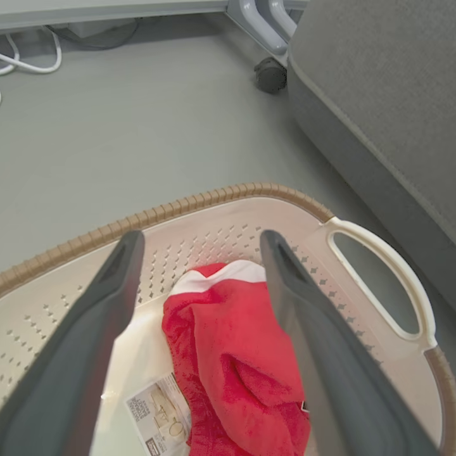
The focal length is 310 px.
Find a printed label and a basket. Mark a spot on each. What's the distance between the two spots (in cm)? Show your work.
Printed label: pixel (159, 411), depth ≈ 27.5 cm
Basket: pixel (16, 342), depth ≈ 21.0 cm
Gap in the image plane ≈ 12.4 cm
Depth gap = 27.5 − 21.0 = 6.5 cm
Straight-line distance = √(gap in the image plane² + depth gap²) = √(12.4² + 6.5²) = 14.0 cm
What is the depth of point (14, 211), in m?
0.355
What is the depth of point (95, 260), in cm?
20.8
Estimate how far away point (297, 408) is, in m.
0.229
